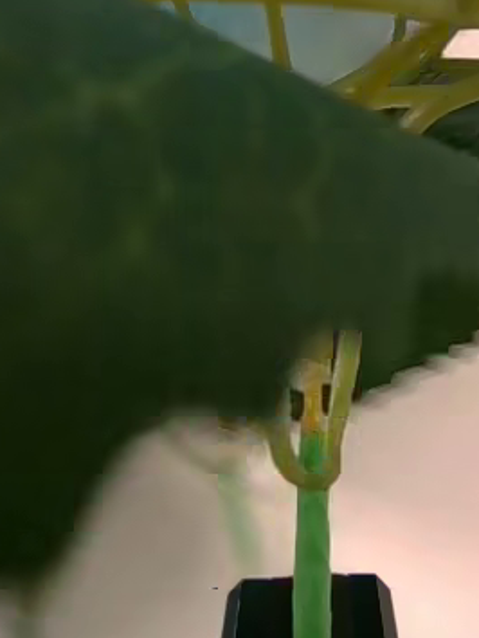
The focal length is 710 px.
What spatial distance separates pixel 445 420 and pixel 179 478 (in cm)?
8.6

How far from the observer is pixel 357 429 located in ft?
0.664

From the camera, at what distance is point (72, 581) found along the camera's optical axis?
24.7cm

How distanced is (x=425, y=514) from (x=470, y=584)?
21mm

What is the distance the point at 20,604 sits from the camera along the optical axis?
0.844 feet

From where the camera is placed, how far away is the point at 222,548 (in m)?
0.222

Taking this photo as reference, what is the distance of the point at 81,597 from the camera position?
24.5 centimetres

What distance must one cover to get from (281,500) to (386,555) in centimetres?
3.4

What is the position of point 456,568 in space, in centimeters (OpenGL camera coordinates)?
(5.8, -6.6, -19.1)

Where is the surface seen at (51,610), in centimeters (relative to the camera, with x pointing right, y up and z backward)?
(-6.2, -9.6, -25.1)

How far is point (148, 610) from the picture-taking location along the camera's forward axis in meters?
0.234

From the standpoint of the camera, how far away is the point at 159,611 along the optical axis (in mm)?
232

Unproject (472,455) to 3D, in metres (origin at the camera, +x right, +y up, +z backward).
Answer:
(0.062, -0.036, -0.188)

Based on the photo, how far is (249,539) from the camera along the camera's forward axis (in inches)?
8.60

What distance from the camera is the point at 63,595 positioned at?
9.80 inches

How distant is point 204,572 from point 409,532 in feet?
0.217
